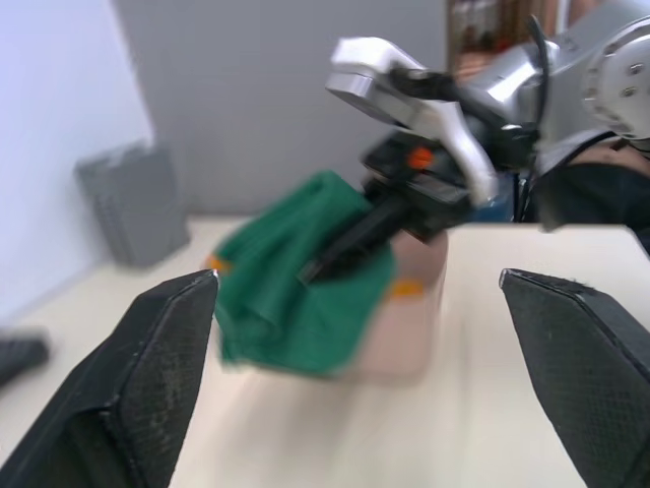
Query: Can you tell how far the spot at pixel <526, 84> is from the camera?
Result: It's about 24.8 cm away.
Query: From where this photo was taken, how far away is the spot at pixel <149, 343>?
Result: Roughly 6.5 cm.
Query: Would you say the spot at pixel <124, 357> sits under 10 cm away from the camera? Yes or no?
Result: Yes
